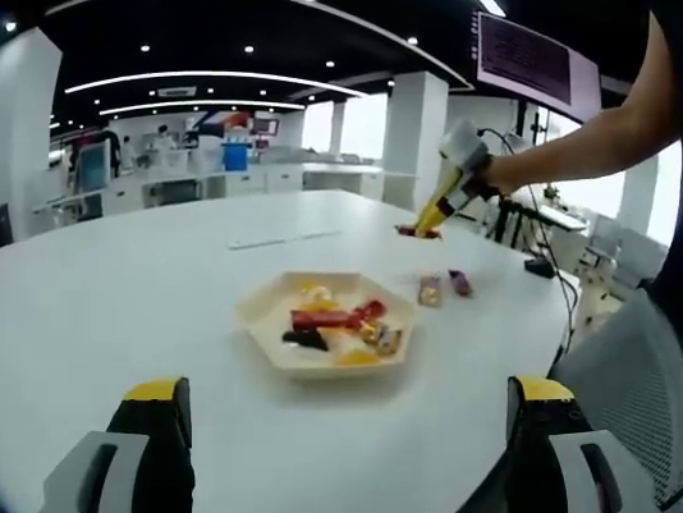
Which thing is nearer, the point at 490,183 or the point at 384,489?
the point at 384,489

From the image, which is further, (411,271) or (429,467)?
(411,271)

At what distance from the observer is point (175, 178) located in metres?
1.941

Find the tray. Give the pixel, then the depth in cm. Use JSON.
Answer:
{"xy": [261, 328], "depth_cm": 30.8}

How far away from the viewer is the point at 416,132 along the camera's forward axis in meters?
4.017

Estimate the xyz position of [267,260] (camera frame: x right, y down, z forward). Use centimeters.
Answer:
(-14.3, 0.7, 51.4)

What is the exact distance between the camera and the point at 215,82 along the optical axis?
4.661m

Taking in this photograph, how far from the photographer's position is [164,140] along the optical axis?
4450mm

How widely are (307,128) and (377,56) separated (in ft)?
7.800

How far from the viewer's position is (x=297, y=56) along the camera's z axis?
3868 millimetres

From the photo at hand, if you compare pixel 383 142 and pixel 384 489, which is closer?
pixel 384 489

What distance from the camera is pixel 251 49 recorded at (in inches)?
132.39

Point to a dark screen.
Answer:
[536,64]

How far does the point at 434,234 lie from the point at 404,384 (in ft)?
0.957

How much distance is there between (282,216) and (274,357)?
2.053ft

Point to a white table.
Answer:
(79, 325)

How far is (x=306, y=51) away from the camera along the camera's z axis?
12.009 ft

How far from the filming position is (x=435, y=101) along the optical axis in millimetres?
3928

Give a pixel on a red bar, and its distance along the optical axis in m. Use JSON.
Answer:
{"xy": [411, 230], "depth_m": 0.470}

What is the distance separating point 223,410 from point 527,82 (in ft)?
3.745

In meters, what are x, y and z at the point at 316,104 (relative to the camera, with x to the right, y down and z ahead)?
(-0.569, -3.419, 5.381)
